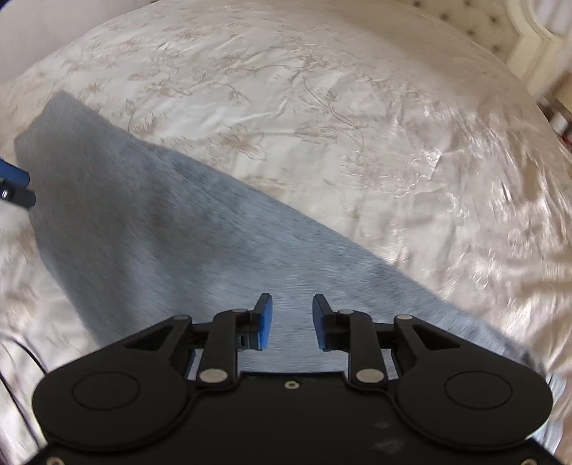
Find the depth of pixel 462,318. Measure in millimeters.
203 millimeters or so.
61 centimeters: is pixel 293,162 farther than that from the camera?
No.
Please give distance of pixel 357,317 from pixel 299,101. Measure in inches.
About 13.4 inches.
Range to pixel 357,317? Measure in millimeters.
Maybe 93 millimeters.
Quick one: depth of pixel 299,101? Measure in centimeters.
Close to 34.6 centimeters.
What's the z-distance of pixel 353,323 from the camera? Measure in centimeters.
Around 8.8 centimeters.
